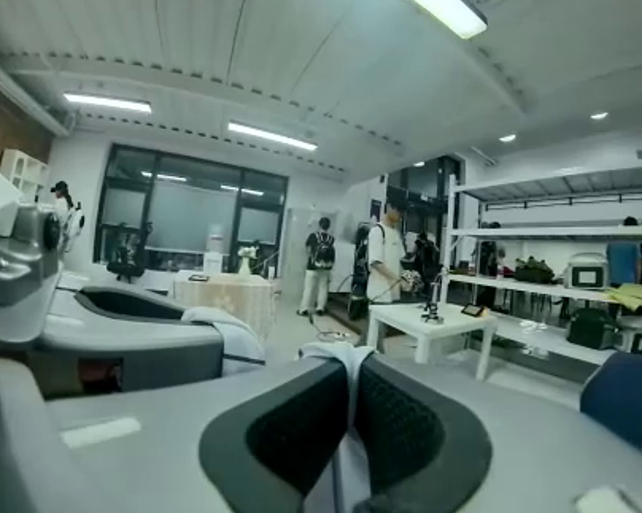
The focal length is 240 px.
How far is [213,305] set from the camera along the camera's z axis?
71.45 inches

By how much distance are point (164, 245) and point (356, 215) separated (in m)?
3.947

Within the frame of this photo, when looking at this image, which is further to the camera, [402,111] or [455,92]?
[402,111]

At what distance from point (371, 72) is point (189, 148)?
3.761 meters

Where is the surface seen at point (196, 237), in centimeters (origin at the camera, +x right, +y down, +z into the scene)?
(-233.4, -32.8, 430.6)

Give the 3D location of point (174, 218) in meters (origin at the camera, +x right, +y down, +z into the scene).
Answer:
(-2.733, -0.661, 4.145)

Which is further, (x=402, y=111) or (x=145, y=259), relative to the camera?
(x=145, y=259)

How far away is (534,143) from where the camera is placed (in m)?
4.929

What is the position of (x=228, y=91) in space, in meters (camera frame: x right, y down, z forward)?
(-1.108, -1.836, 2.321)

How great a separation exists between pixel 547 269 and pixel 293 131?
363.4cm

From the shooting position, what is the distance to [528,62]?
3.738 feet

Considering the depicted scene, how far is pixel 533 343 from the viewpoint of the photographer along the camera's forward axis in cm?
123.3

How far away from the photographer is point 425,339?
1.198m

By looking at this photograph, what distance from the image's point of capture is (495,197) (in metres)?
1.978

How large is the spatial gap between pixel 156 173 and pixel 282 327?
3.637m

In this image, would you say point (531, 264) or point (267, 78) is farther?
point (267, 78)

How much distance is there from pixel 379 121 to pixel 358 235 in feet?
8.950

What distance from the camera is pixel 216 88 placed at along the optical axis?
2.266 metres

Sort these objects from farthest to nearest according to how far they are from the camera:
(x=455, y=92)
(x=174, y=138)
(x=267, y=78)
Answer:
(x=174, y=138)
(x=267, y=78)
(x=455, y=92)

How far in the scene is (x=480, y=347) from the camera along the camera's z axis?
7.041ft

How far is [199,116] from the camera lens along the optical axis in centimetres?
316.4

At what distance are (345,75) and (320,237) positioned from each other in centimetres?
235.7

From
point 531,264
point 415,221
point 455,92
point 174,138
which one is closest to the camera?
point 531,264
